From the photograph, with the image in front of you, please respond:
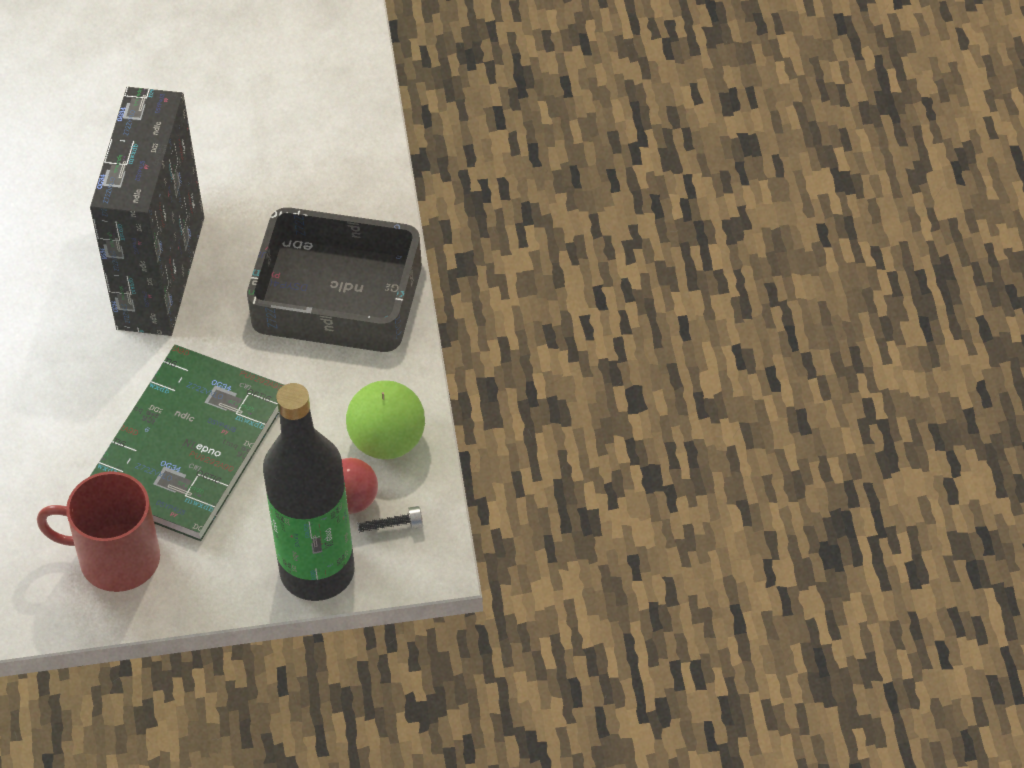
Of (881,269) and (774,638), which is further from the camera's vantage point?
(881,269)

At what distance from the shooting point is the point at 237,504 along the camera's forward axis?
3109mm

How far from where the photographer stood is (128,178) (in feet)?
10.141

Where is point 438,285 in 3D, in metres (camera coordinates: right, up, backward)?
(-0.107, 0.144, -4.451)

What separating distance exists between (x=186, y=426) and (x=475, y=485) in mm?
1141

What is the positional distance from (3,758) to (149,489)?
1035 millimetres

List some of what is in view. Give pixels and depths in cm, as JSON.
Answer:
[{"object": "bin", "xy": [335, 279], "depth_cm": 327.0}, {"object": "box", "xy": [148, 210], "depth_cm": 306.6}]

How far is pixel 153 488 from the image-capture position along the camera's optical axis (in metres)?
3.102

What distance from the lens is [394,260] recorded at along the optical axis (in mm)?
3283

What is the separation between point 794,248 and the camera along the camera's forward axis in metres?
4.476

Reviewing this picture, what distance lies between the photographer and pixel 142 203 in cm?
307.1

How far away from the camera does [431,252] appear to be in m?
4.487

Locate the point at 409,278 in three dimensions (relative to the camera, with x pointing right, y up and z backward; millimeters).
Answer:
(-108, 111, -3214)

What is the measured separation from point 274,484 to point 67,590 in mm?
295

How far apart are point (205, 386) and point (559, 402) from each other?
1214 mm

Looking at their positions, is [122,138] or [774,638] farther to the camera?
[774,638]

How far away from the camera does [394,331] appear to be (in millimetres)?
3194

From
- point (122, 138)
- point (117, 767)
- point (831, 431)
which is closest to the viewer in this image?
point (122, 138)
